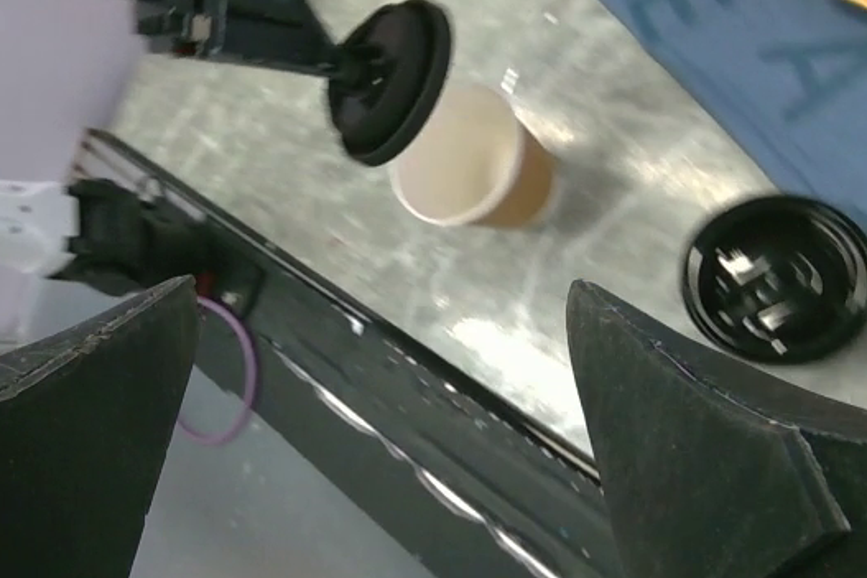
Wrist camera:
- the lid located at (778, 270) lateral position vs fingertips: right: 20.0 cm
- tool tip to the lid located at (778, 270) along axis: 11.2 cm
